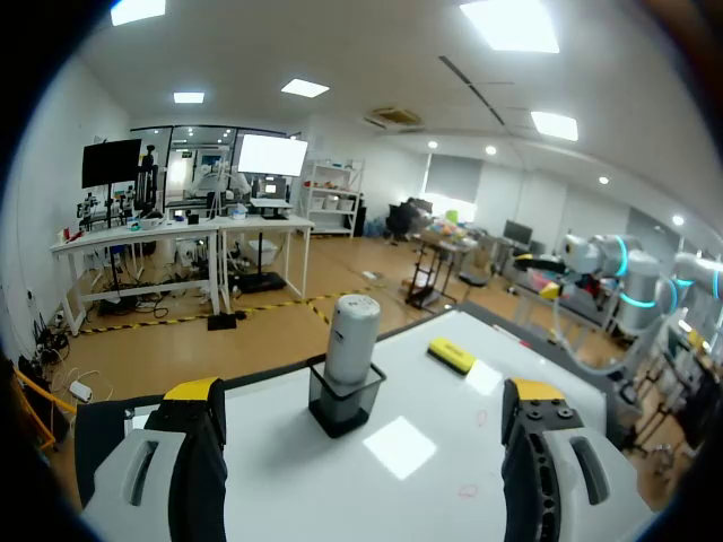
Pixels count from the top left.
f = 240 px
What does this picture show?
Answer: It shows a robot gripper's view of a white tabletop with a cylinder in a mesh holder and a yellow block, in a room with desks, screens and a robot arm.
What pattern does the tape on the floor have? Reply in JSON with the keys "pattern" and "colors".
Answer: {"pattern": "striped", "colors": ["yellow", "black"]}
Depth-wise, the point at (353, 338) or point (240, 132): which comes first?
Answer: That's the point at (353, 338).
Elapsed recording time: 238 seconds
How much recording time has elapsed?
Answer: 238 seconds
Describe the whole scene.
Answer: Two gripper fingers with yellow tips reach over a white tabletop, where a pale cylinder stands in a dark mesh holder near a yellow eraser-like block. Behind it is a bright room with white desks, screens, a shelving unit and a wood-toned floor. A white robot arm with glowing blue rings is on the right.
